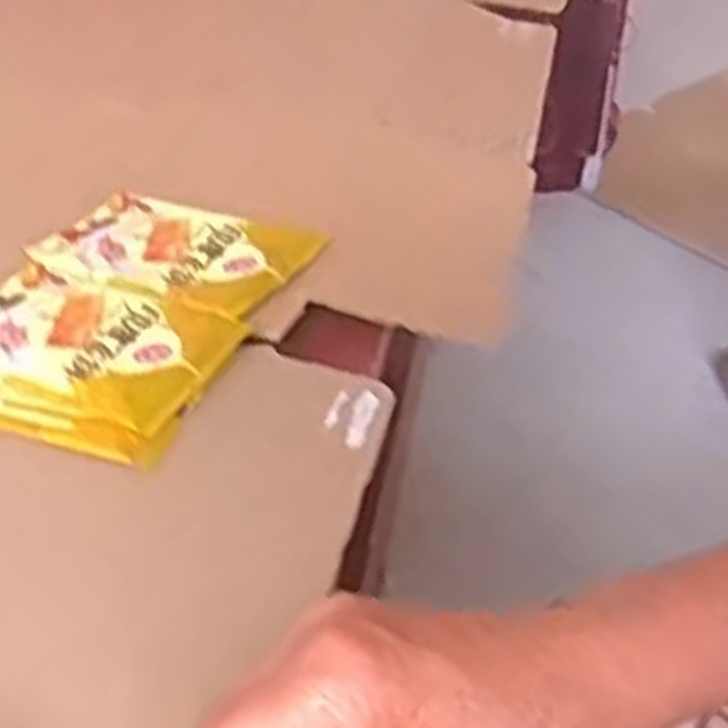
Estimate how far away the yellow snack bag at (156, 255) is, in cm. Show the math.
Edges: (26, 253), (325, 238)
Physical size ≈ 18.2 cm
Size in the image = √((325 - 26)² + (253 - 238)²) = 299 px
Focal length ≈ 1160 px
Distance = focal length × physical size / size in the image = 1160 × 18.2 / 299 = 70.6 cm
